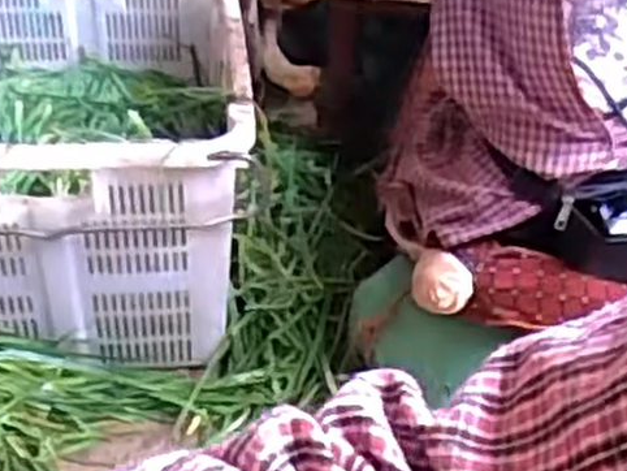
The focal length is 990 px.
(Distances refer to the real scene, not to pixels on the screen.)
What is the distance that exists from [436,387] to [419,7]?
61.6 cm

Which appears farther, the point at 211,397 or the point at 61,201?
the point at 211,397

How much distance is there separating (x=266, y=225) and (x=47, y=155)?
15.36 inches

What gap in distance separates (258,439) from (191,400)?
0.887 meters

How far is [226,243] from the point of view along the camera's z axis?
1154mm

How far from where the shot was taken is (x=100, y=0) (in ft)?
5.025

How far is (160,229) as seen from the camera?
1.114m

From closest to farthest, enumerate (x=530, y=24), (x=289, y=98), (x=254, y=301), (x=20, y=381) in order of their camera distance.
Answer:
(x=530, y=24), (x=20, y=381), (x=254, y=301), (x=289, y=98)

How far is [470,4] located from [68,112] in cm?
53.3

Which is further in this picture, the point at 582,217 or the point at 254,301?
the point at 254,301

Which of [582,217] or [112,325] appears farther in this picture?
[112,325]

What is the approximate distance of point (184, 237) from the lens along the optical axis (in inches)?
44.43

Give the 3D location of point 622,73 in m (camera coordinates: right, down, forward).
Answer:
(0.306, -0.159, 0.989)

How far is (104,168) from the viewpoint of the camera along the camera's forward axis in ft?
3.447

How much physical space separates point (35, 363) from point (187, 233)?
9.10 inches

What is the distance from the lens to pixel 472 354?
1.149 m

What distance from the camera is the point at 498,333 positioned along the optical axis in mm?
1128

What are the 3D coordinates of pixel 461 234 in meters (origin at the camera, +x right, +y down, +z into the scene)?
(0.161, 0.000, 1.081)

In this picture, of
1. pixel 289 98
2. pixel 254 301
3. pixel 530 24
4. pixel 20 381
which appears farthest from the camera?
pixel 289 98

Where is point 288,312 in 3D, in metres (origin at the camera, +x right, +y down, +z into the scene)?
(-0.032, 0.100, 1.275)

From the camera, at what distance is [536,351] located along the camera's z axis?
1.117 feet

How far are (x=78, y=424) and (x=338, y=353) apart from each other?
32.9cm

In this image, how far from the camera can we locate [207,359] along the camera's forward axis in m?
1.253
